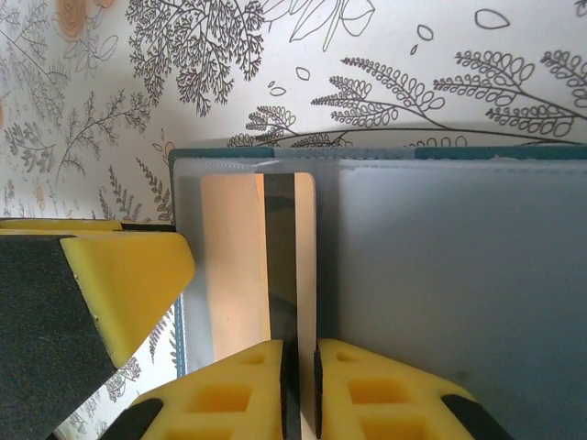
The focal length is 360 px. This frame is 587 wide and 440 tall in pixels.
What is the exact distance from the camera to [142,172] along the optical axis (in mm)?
164

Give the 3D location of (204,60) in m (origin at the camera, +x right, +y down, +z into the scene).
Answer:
(-0.033, -0.057, 0.127)

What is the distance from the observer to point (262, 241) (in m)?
0.092

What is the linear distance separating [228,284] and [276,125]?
54mm

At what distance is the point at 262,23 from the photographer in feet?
0.354

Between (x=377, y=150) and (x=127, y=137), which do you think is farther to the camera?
(x=127, y=137)

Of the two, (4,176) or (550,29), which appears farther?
(4,176)

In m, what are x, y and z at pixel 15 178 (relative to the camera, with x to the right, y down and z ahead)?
(-0.233, -0.034, 0.294)

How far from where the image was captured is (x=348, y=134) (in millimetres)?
95

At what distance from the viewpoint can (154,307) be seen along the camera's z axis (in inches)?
4.01

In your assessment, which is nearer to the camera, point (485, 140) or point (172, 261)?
point (485, 140)

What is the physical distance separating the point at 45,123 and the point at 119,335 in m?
0.210

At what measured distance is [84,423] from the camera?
0.267 meters

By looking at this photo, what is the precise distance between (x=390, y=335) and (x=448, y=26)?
0.069 m

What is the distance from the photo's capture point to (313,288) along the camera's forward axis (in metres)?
0.085

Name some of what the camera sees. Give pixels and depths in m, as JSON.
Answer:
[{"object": "card", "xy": [234, 258], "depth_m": 0.116}]

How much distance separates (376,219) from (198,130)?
8.4 centimetres

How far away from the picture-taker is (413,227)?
7.5cm
